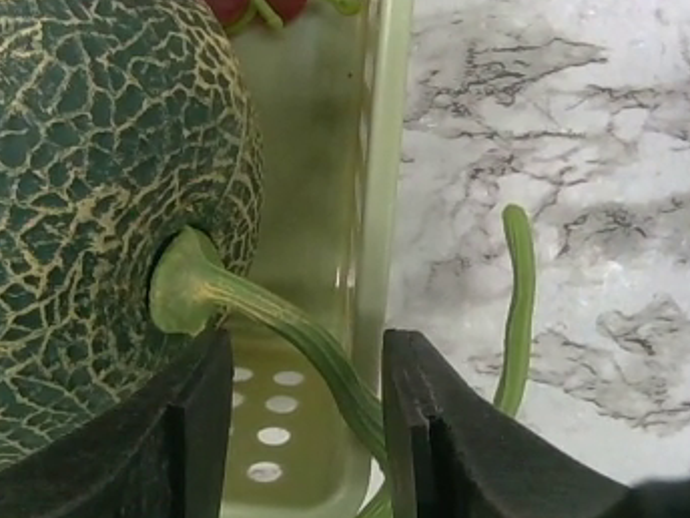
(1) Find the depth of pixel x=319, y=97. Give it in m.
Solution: 0.226 m, roughly.
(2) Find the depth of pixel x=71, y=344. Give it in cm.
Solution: The camera is 13.4 cm from pixel x=71, y=344.
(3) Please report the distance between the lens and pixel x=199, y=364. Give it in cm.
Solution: I'd say 12.1 cm.
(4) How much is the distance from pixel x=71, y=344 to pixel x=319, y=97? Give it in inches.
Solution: It's about 4.6 in.
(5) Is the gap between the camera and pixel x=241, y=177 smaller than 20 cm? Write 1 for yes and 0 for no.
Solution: 1
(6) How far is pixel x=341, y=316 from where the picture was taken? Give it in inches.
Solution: Around 9.4 in.
